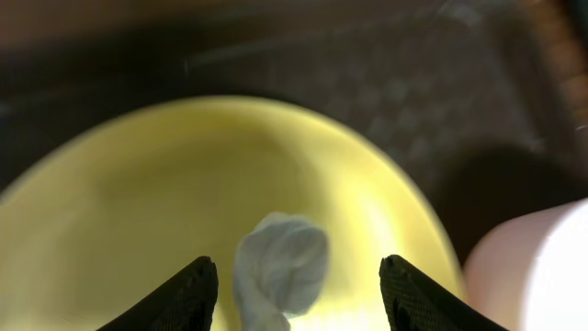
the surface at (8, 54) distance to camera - 12.0 cm.
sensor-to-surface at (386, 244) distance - 13.4 cm.
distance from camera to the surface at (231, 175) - 12.9 cm.
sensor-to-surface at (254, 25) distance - 14.3 cm.
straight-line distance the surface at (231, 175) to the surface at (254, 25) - 7.4 cm.
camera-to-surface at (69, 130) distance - 12.0 cm.
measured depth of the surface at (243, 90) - 13.9 cm.
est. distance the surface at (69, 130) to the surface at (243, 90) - 7.3 cm.
